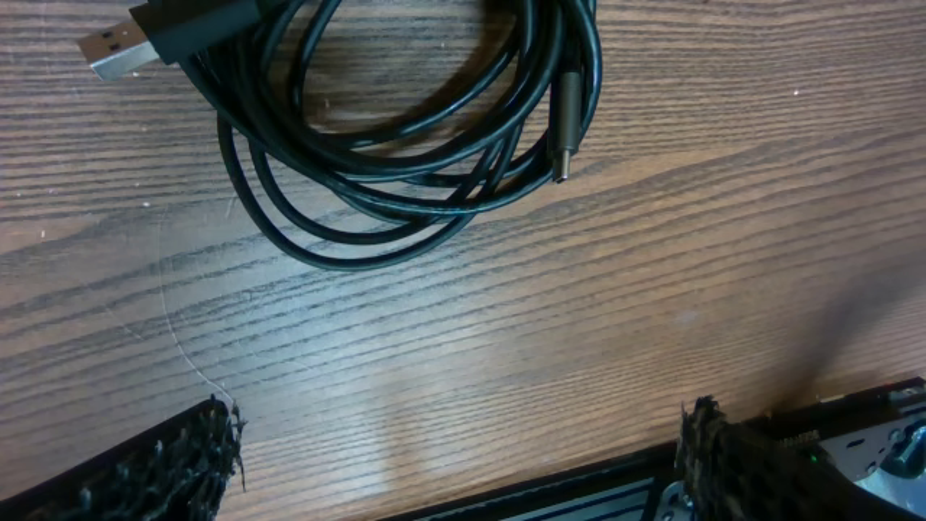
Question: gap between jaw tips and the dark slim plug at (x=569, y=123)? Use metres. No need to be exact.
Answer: 0.08m

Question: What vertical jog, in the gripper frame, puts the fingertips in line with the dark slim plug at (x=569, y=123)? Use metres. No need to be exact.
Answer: Up: 0.05m

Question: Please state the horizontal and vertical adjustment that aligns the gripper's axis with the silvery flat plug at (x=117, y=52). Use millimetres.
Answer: Left: 73mm / up: 69mm

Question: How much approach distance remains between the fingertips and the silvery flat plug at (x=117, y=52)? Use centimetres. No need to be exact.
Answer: 4cm

